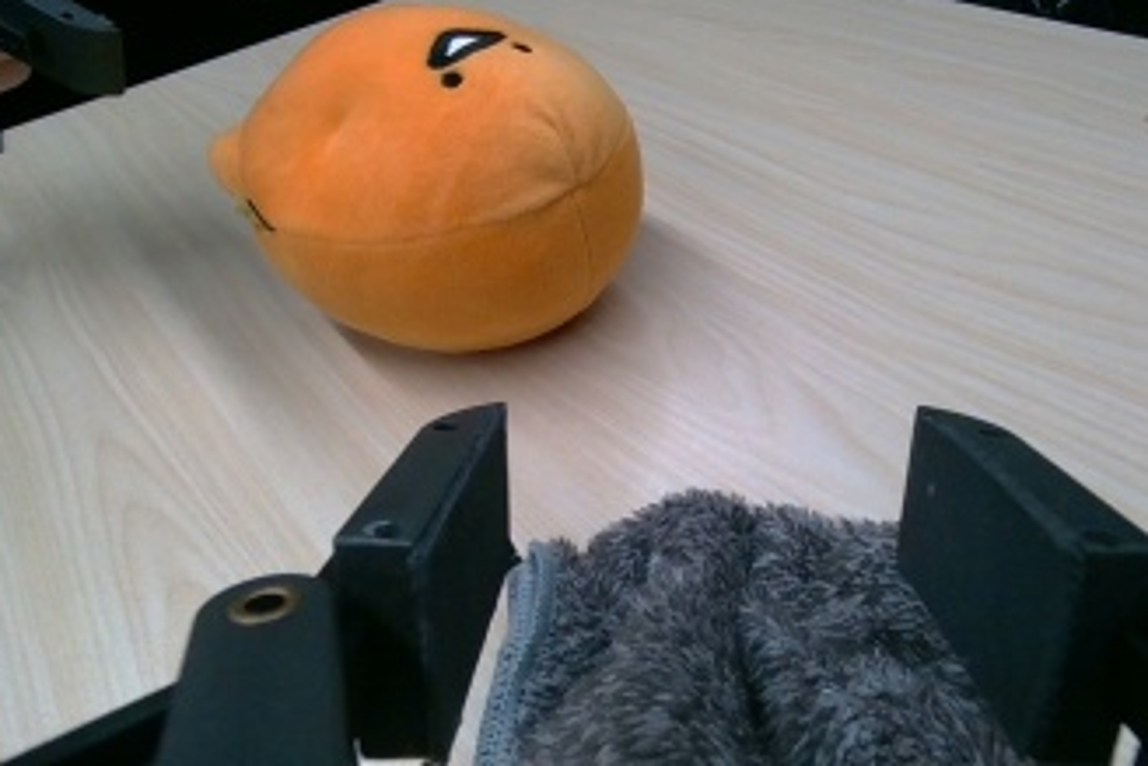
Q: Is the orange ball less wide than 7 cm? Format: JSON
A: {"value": false}
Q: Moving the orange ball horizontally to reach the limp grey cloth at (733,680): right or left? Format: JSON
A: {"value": "right"}
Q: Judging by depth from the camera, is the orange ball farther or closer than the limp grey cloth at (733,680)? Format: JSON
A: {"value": "farther"}
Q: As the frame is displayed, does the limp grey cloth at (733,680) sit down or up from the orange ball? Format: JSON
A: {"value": "down"}
